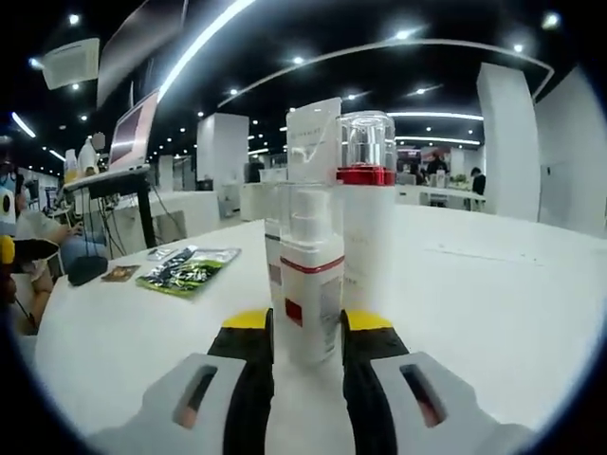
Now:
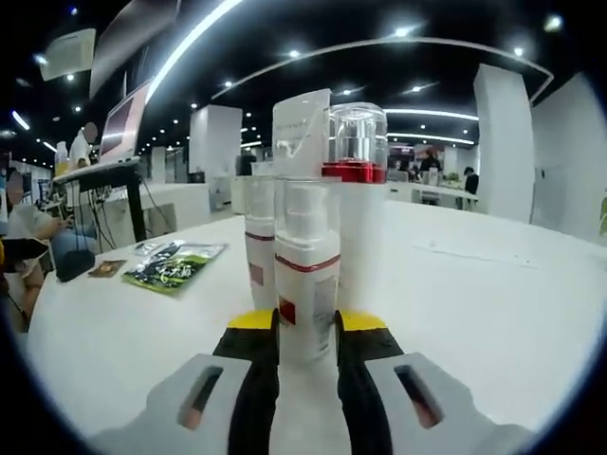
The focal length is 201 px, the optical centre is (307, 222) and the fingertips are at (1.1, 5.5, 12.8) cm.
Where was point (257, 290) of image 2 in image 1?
[277, 292]
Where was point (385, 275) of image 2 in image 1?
[394, 277]
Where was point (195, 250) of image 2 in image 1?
[209, 255]
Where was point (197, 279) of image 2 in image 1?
[213, 283]
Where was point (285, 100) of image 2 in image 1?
[298, 109]
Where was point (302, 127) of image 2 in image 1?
[315, 134]
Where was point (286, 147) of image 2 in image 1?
[302, 153]
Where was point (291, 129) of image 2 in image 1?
[306, 136]
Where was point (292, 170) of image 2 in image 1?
[307, 175]
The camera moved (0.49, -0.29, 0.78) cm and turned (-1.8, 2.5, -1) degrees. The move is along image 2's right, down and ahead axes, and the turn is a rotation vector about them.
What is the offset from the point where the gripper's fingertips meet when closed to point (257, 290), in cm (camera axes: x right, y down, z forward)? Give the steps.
In image 1: (277, 292)
Lens distortion: small
With the camera's turn undone = (277, 292) rotated by (1.8, -2.5, 1) degrees = (267, 285)
Shift in x = 267 - 257 = 10 px
Pixels from centre = 267 - 307 = -40 px
Depth = (focal length * move right - pixels from centre * move ahead) / shift = (201 * 0.49 - (-40) * 0.78) / 10 = (98.49 - (-31.2)) / 10 = 129.69 / 10 = 13.0 cm
Right of the camera ≈ -3.4 cm
Down from the camera ≈ 4.7 cm
From the fingertips = (right, down, depth) - fingertips = (-3.4, 4.7, 13.0) - (1.1, 5.5, 12.8) = (-4.5, -0.8, 0.2) cm
Would closing now pinch that exact spot? maybe
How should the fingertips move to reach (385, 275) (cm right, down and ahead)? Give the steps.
In image 1: (394, 277)
Lens distortion: small
With the camera's turn undone = (394, 277) rotated by (1.8, -2.5, 1) degrees = (382, 271)
Shift in y = 271 - 275 = -4 px, too small to triangulate
Depth by eye ≈ 24.1 cm
Right of the camera ≈ 10.1 cm
Down from the camera ≈ 6.8 cm
From the fingertips = (right, down, depth) - fingertips = (10.1, 6.8, 24.1) - (1.1, 5.5, 12.8) = (9.0, 1.3, 11.3) cm
Would closing now pinch that exact spot? no
